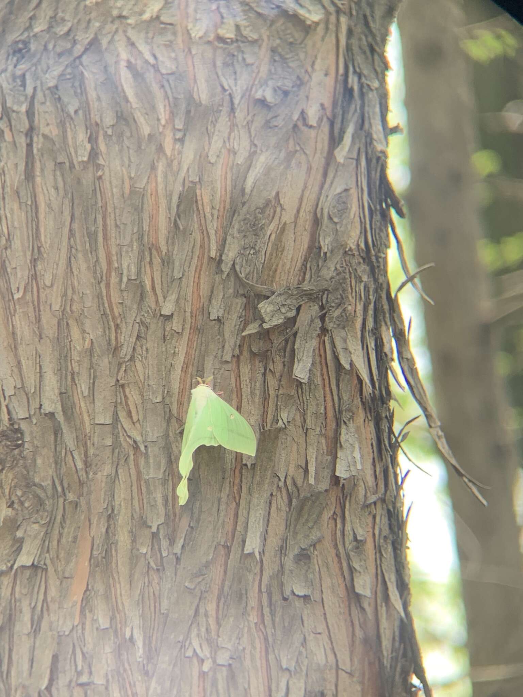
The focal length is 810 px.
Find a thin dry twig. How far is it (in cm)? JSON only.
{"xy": [424, 397], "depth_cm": 66.2}
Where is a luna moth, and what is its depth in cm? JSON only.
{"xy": [211, 431], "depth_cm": 56.2}
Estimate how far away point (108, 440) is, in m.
0.583
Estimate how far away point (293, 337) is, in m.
0.593
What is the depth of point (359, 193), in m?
0.616
